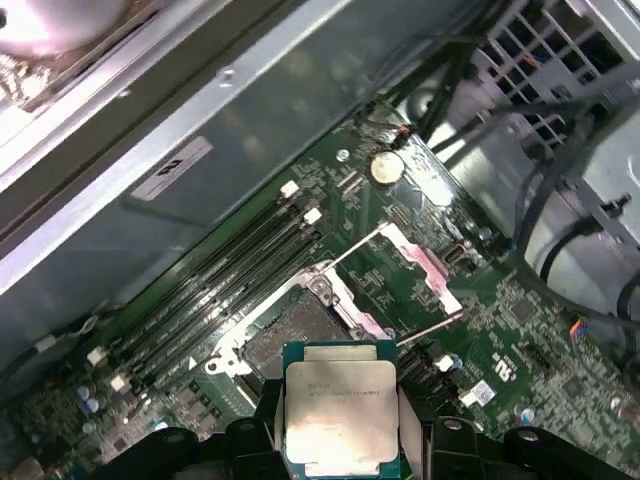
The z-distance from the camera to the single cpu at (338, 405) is 15 cm.
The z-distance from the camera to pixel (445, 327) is 25 cm.
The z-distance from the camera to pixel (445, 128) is 26 cm.
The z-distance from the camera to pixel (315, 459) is 15 cm.
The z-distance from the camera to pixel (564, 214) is 26 cm.
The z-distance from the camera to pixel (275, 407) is 13 cm.
